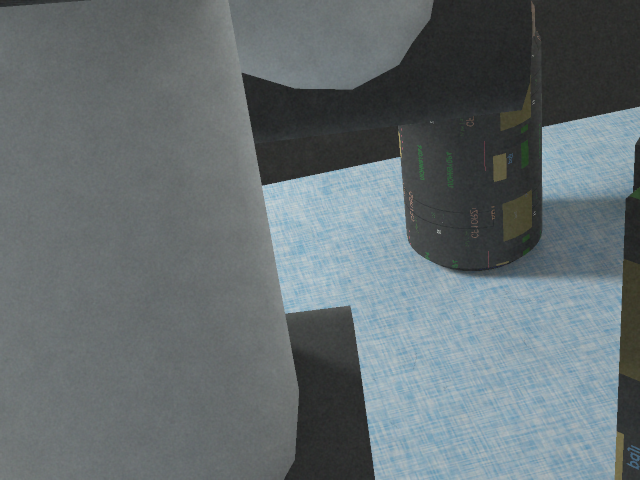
**Question:** What's the depth to pixel (49, 446)?
A. 11.9 cm
B. 22.8 cm
C. 43.8 cm
**Answer:** B

**Question:** How much distance separates the camera from pixel (456, 242)?
A. 66.6 cm
B. 124.8 cm
**Answer:** A

**Question:** Estimate how far pixel (49, 446) lies from pixel (456, 242) in the physical scene.
A. 322.7 cm
B. 45.7 cm
C. 87.7 cm
D. 168.2 cm
**Answer:** B

**Question:** Camera-to-pixel (141, 53) range?
A. 24.5 cm
B. 17.0 cm
C. 35.3 cm
D. 11.8 cm
**Answer:** B

**Question:** farther from camera: pixel (39, 163) or pixel (396, 411)?
A. pixel (396, 411)
B. pixel (39, 163)
**Answer:** A

**Question:** Estimate, in the real 3D scene, the distance from pixel (463, 254) to pixel (39, 163).
A. 268.2 cm
B. 51.3 cm
C. 89.0 cm
D. 154.5 cm
**Answer:** B

**Question:** How far back from the lens is pixel (463, 254)?
A. 66.9 cm
B. 130.2 cm
C. 17.7 cm
D. 34.4 cm
**Answer:** A

